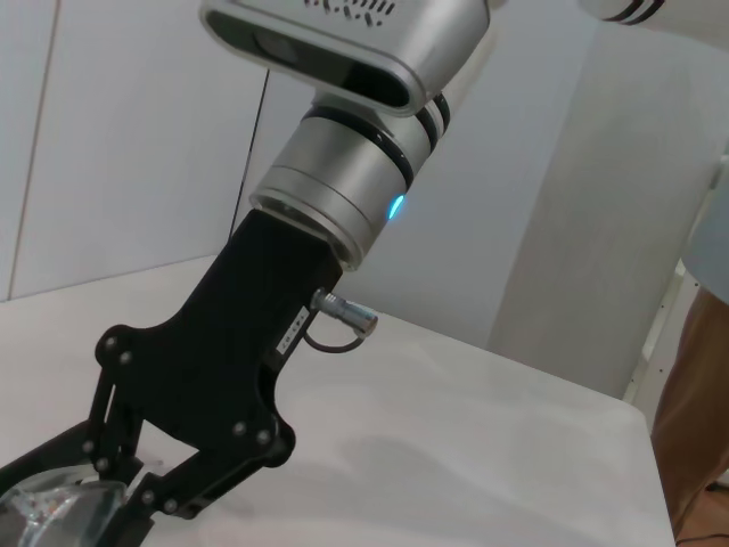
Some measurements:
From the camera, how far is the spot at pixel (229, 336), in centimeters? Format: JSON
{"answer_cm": 29.0}
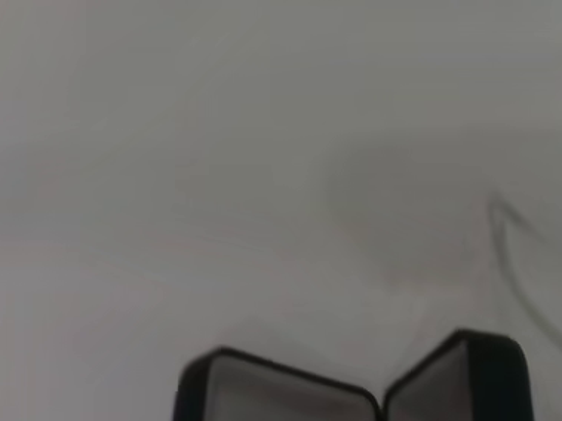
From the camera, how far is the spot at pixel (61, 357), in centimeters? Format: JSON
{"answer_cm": 34.1}
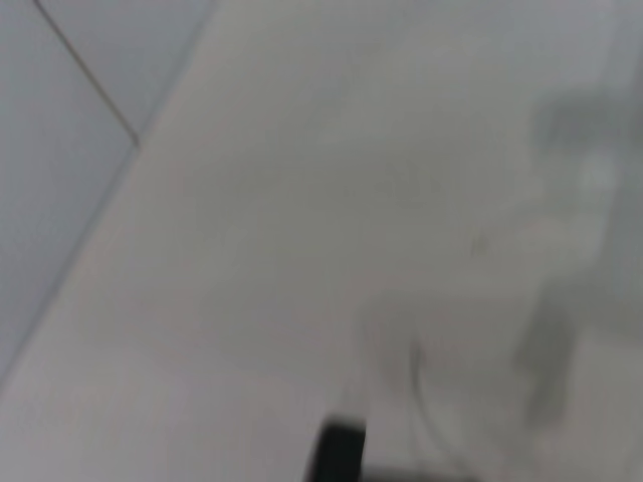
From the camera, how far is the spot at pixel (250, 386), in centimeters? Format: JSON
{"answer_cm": 33.8}
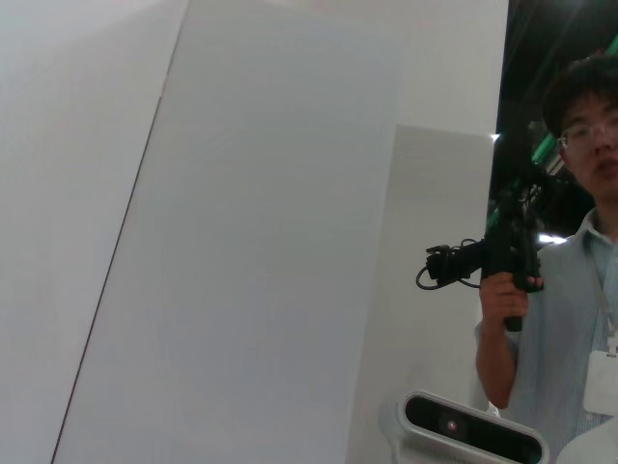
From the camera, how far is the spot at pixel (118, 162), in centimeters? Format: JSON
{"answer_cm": 83.4}
